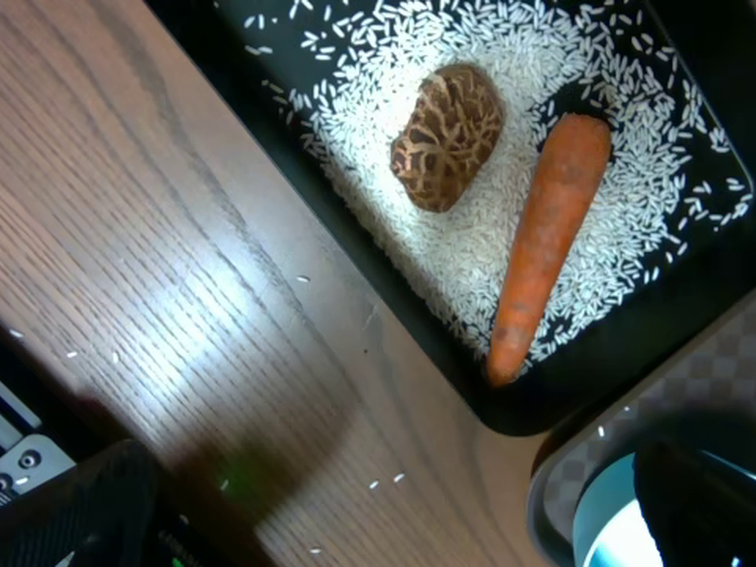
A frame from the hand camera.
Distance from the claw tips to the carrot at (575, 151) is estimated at 17.4 centimeters.
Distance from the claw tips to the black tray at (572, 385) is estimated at 19.1 centimeters.
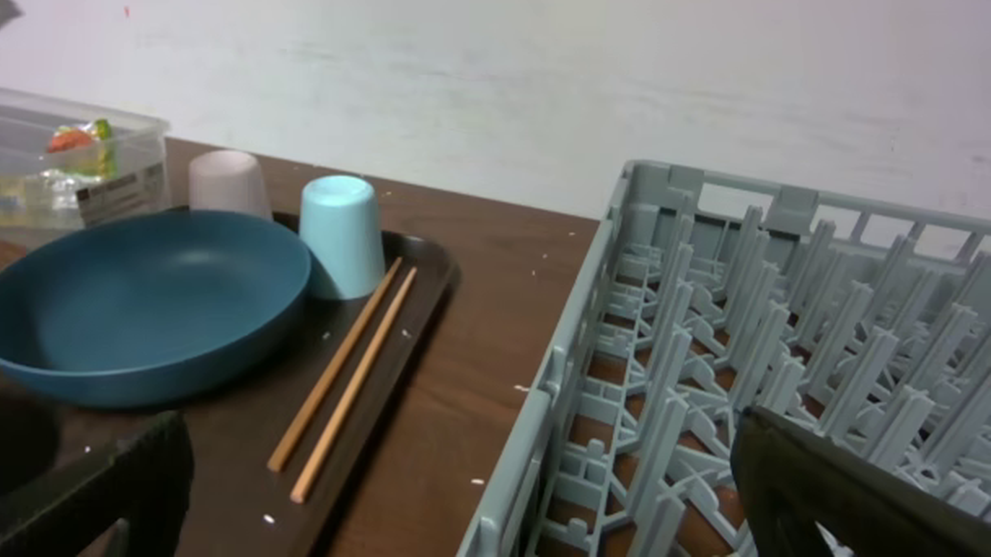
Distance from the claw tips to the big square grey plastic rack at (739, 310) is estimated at 37.2 centimeters.
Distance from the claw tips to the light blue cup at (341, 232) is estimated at 33.1 centimeters.
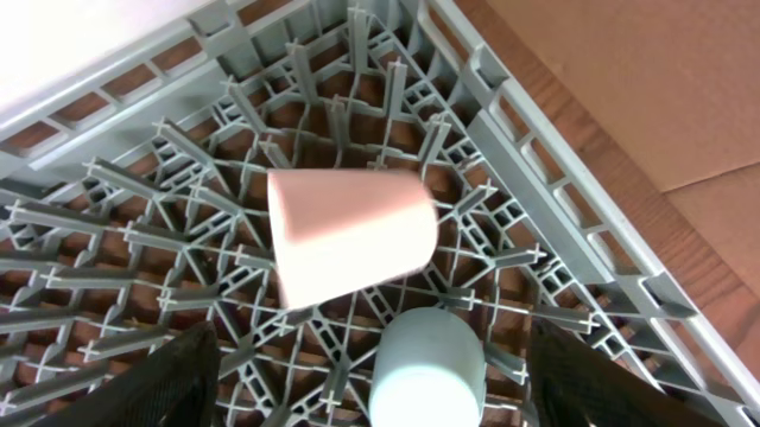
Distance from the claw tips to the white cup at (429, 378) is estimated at 11.6 centimeters.
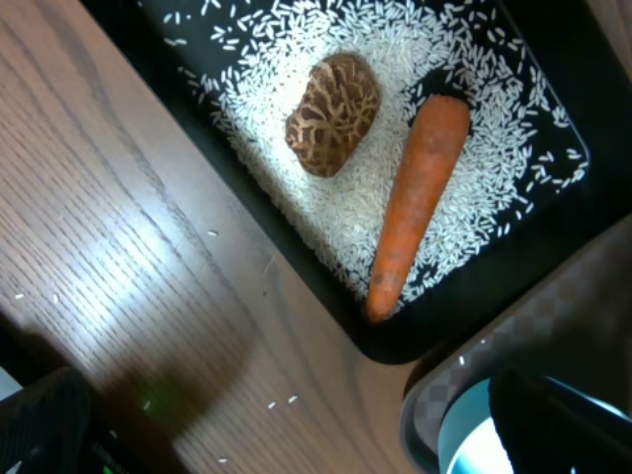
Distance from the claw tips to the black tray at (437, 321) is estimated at 19.1 centimeters.
